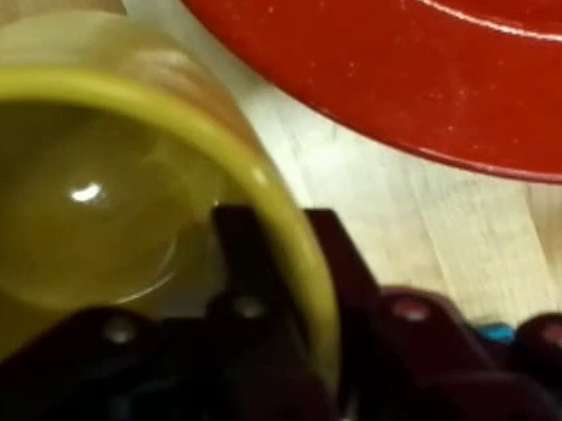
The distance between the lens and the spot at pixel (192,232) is 21.3 cm.
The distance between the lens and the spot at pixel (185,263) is 21.2 cm.
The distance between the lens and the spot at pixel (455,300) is 27.0 cm.
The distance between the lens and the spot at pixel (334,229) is 16.0 cm.
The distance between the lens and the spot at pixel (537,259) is 26.6 cm.
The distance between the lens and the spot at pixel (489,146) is 23.2 cm.
